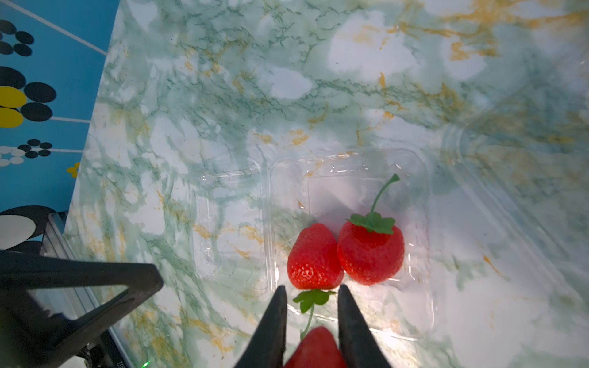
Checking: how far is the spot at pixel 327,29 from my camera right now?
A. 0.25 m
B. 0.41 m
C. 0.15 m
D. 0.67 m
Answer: C
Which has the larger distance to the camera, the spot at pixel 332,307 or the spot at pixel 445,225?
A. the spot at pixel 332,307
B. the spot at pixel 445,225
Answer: A
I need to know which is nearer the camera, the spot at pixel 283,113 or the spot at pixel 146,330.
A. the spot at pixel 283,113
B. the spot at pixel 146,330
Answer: A
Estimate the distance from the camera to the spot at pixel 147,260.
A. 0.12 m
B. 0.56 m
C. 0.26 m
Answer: C
